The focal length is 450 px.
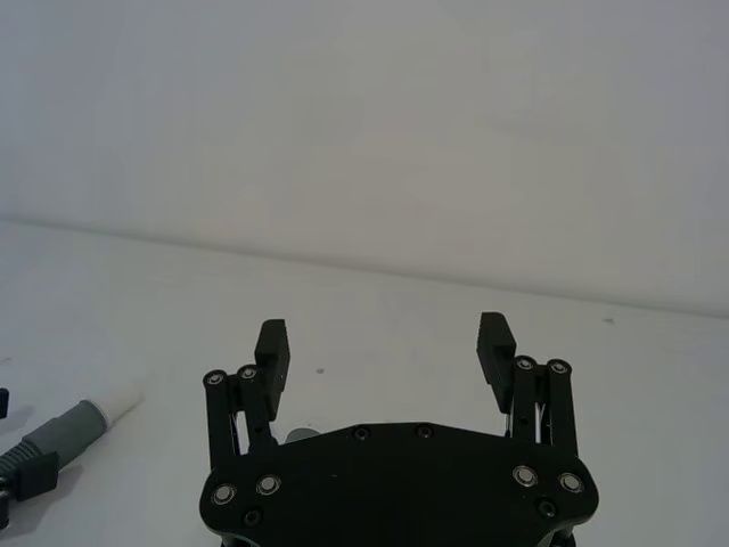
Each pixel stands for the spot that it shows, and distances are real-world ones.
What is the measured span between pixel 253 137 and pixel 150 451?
28.5cm

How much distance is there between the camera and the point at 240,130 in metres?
0.42

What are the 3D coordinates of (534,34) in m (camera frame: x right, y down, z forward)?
(0.128, -0.182, 0.338)

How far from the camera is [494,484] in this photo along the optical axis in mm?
101

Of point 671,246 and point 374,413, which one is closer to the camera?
point 374,413

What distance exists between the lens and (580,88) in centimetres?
34.9

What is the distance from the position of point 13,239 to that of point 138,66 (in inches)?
9.57

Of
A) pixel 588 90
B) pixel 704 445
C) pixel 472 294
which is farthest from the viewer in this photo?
pixel 472 294

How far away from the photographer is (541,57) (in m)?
0.34

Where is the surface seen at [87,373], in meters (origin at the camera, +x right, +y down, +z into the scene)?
(-0.207, 0.074, 0.328)

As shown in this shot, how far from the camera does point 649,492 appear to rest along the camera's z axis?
0.27 metres

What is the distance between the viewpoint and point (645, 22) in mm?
320

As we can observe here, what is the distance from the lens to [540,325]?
398mm

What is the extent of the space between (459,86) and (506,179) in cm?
9.1

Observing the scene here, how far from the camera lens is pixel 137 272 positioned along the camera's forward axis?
0.44m

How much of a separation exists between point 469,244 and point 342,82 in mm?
190

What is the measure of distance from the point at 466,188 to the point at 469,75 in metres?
0.10

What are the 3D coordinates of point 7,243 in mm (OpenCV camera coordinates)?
(-388, -33, 478)

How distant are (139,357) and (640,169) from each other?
16.97 inches

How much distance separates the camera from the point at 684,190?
36.6 cm

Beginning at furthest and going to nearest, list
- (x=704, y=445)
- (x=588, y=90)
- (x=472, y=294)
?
(x=472, y=294) → (x=588, y=90) → (x=704, y=445)

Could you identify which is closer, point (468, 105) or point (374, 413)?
point (374, 413)

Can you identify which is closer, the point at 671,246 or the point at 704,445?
the point at 704,445
